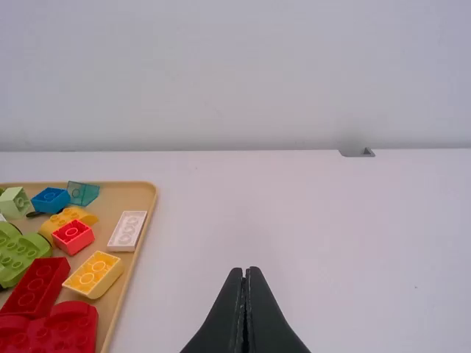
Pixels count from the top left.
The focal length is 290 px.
Operator: After a horizontal flip (left swapped with right), which half of the image would the dark red block at (33, 297) be in, left or right?
Robot: Right
Operator: Packing a shelf left to right in the order shown in the photo, does the white block at (125, 237) go in after or before the dark red block at (33, 297)?
Robot: After
Operator: Which direction, right or left, do you sweep the yellow block at (101, 268) to get it farther from the gripper, as the camera sees it?
Robot: Left
Operator: On a round trip from its current spot to the white block at (125, 237) and back, does the gripper's return leg head left in the camera view?
Robot: No
Operator: In a 180-degree rotated copy of this photo, is the gripper to the left of the yellow block at (101, 268)?
Robot: Yes
